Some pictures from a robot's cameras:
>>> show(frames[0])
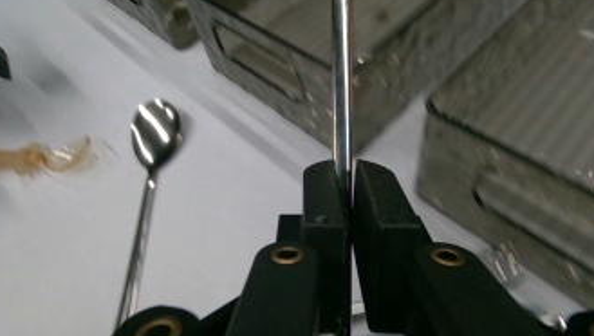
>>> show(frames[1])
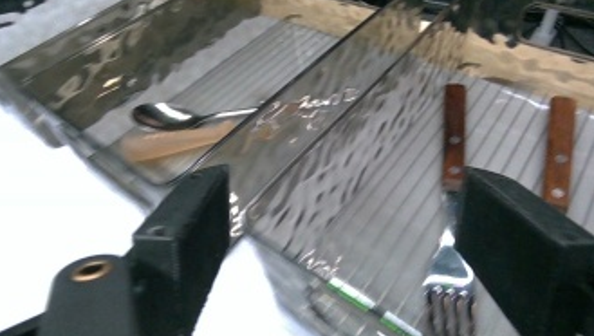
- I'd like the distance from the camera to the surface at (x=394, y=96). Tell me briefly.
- Maybe 24.2 cm.
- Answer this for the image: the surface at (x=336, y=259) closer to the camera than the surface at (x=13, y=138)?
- Yep
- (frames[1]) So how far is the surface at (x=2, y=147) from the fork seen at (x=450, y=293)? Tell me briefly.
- Looks like 36.1 cm.
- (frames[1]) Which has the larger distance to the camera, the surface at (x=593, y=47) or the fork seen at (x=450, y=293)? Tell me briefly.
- The surface at (x=593, y=47) is deeper.
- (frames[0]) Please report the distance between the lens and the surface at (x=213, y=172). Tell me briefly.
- It's about 26.1 cm away.
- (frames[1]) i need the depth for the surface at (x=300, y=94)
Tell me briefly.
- Its depth is about 22.7 cm.
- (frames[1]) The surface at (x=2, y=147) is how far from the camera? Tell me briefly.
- 33.2 cm or so.
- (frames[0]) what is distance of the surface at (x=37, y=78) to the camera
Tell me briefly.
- Its depth is about 34.7 cm.
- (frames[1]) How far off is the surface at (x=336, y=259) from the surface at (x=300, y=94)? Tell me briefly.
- They're about 9.7 cm apart.
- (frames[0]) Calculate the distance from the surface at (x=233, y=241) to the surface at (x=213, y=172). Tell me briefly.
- It comes to 5.3 cm.
